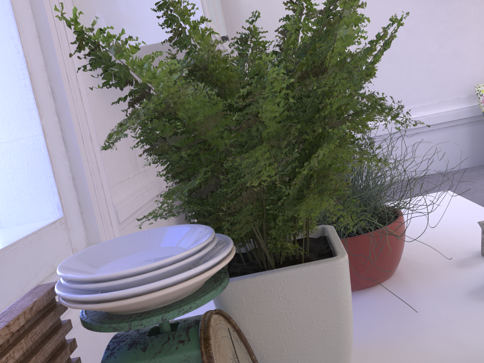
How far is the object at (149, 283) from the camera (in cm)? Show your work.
Opposite edges: (56, 294), (234, 246)
Actual span ≈ 17.4 cm
Span in pixels = √((234 - 56)² + (294 - 246)²) = 184 px
Focal length ≈ 490 px
Depth = focal length × actual span / span in pixels = 490 × 17.4 / 184 = 46.3 cm
